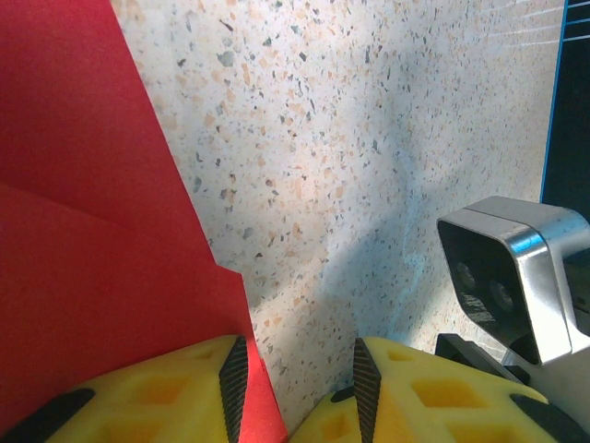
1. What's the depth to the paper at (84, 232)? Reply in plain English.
It's about 65 millimeters away.
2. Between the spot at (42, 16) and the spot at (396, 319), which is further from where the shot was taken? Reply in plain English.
Farther: the spot at (396, 319)
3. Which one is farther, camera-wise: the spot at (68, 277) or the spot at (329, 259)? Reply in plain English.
The spot at (329, 259).
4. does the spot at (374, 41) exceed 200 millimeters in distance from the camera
No
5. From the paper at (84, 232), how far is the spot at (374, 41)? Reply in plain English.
Straight line: 113 millimeters.
